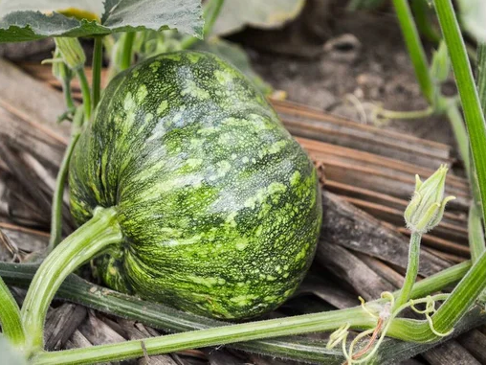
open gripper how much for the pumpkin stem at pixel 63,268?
1.8cm
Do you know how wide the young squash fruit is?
15.5cm
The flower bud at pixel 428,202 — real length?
4.3cm
